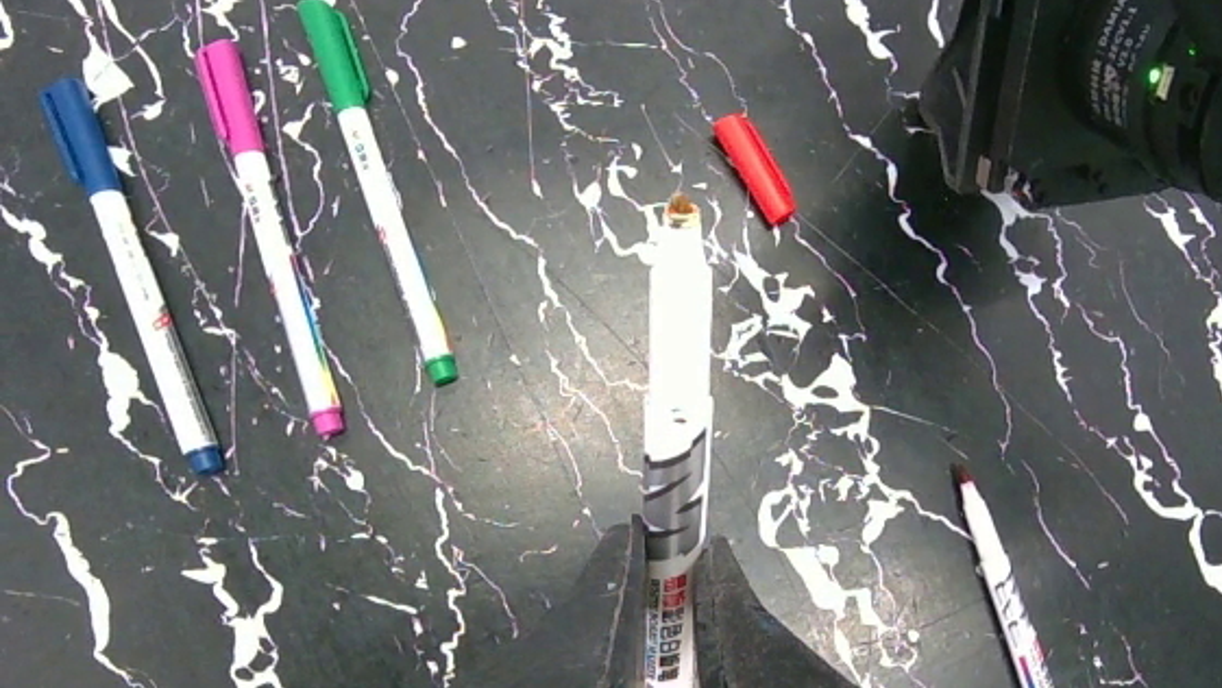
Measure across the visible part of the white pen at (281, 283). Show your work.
Real span ≈ 14.0 cm
Edges: (212, 42), (326, 437)
Span in pixels = √((326 - 212)² + (437 - 42)²) = 411 px
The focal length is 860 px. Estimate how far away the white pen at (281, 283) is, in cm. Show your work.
Depth = focal length × real span / span in pixels = 860 × 14.0 / 411 = 29.3 cm
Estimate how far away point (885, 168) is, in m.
0.323
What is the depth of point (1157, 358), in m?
0.330
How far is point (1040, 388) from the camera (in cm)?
32.4
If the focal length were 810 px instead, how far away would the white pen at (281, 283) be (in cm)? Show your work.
Depth = focal length × real span / span in pixels = 810 × 14.0 / 411 = 27.6 cm
